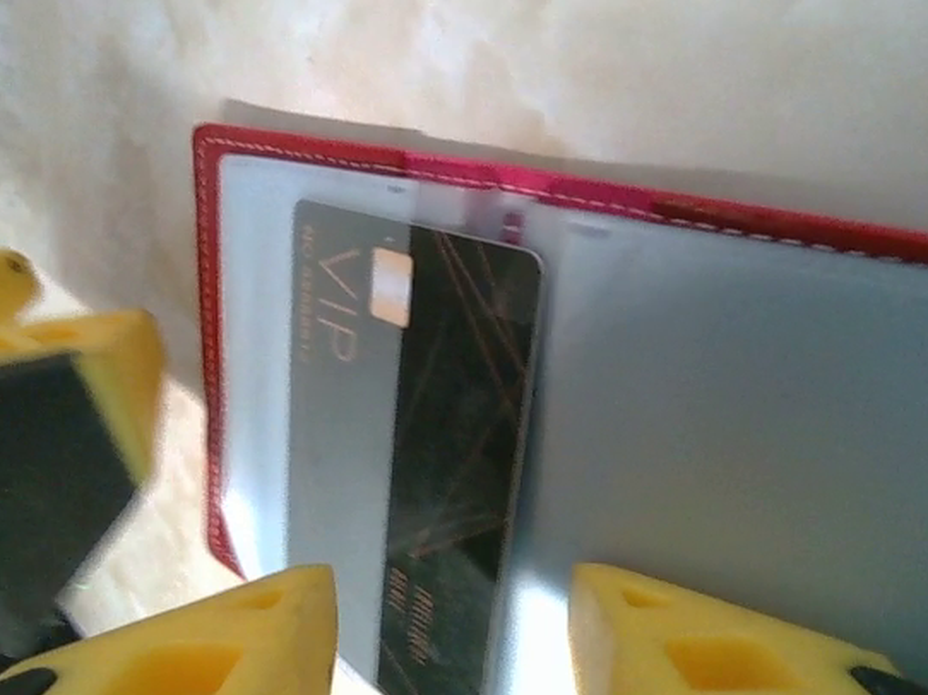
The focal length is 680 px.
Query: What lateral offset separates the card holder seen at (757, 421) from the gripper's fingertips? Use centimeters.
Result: 3.4 centimeters to the right
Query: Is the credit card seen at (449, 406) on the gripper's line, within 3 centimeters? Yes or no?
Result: yes
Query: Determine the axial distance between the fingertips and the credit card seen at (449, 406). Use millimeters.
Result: approximately 23 millimeters
